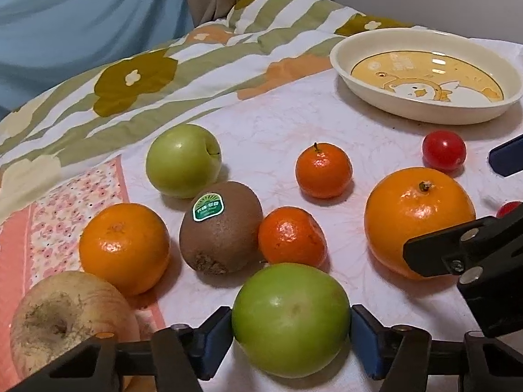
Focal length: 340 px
Sweeping your eyes right to left across the picture, which one do you see second, the kiwi or the brownish apple?
Answer: The brownish apple
If you edit the photo so the kiwi and the brownish apple trade places, would the kiwi then be on the right or left of the brownish apple?
Answer: Left
